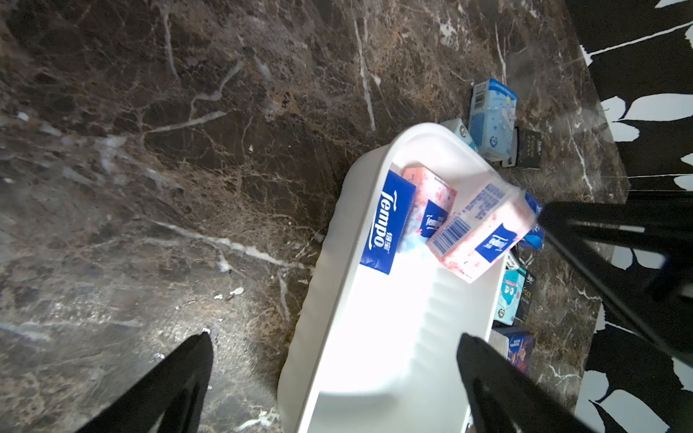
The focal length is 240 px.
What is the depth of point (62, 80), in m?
0.121
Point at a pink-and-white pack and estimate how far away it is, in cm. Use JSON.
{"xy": [487, 224], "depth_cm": 18.1}
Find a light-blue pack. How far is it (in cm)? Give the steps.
Pixel: (494, 100)
Endpoints: (470, 116), (514, 123)
Span in pixels = sqrt((514 - 470)^2 + (123 - 116)^2) = 45 px
Actual span ≈ 5.2 cm
Distance = focal length * actual span / span in pixels = 240 * 5.2 / 45 = 27.7 cm
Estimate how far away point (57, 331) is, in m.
0.125
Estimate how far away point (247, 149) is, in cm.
16.6
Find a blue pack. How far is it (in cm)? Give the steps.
Pixel: (395, 200)
Endpoints: (373, 268), (403, 178)
Span in pixels = sqrt((403 - 373)^2 + (268 - 178)^2) = 95 px
Actual span ≈ 6.7 cm
Distance = focal length * actual span / span in pixels = 240 * 6.7 / 95 = 16.9 cm
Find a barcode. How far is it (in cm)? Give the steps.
Pixel: (456, 230)
Endpoints: (436, 248), (463, 221)
Span in pixels = sqrt((463 - 436)^2 + (248 - 221)^2) = 38 px
Actual span ≈ 2.9 cm
Distance = focal length * actual span / span in pixels = 240 * 2.9 / 38 = 18.3 cm
